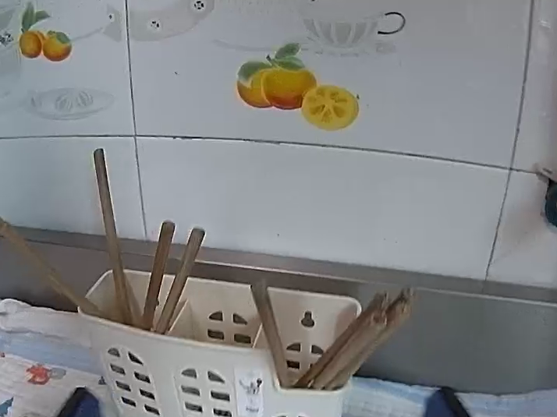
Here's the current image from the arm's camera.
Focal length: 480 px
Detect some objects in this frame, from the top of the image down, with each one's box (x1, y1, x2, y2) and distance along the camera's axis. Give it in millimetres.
wooden chopstick: [325, 290, 412, 390]; 199 mm
wooden chopstick: [310, 309, 386, 390]; 221 mm

